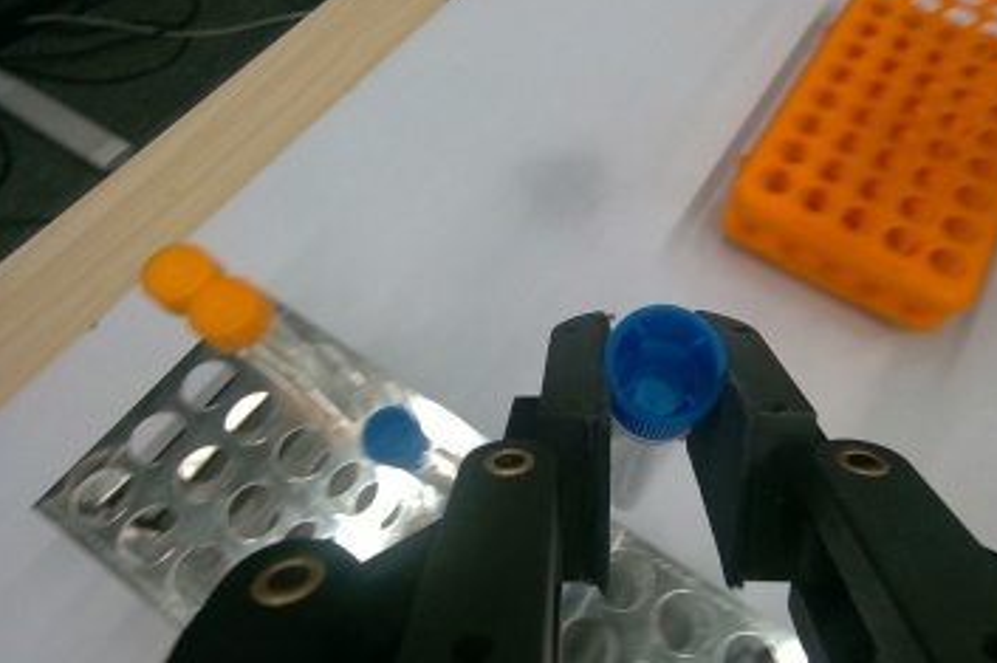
[request] I'm about to grab the orange-capped tube at pixel column 182, row 269. How wide is it? (in centimeters)
[reply] around 2.0 cm
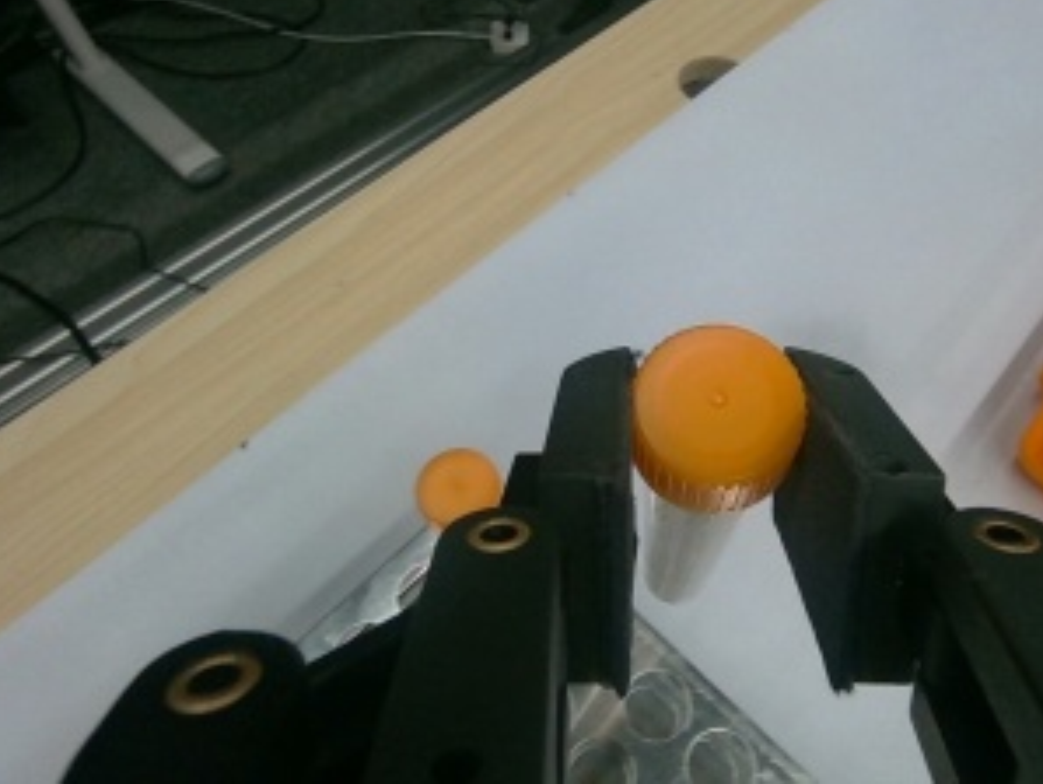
[request] I'm about to grab the orange cap at pixel column 715, row 390. How wide is it? (in centimeters)
[reply] around 2.0 cm
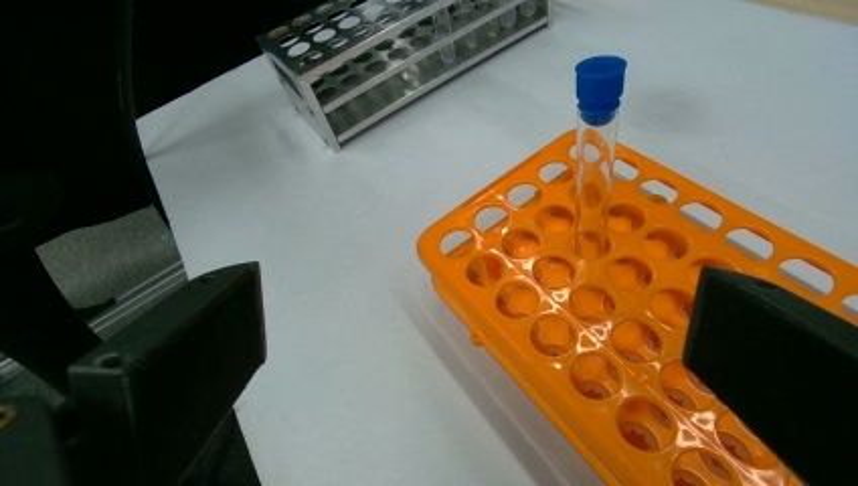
[request] I'm about to grab the blue cap. How wide is it? (in centimeters)
[reply] around 1.4 cm
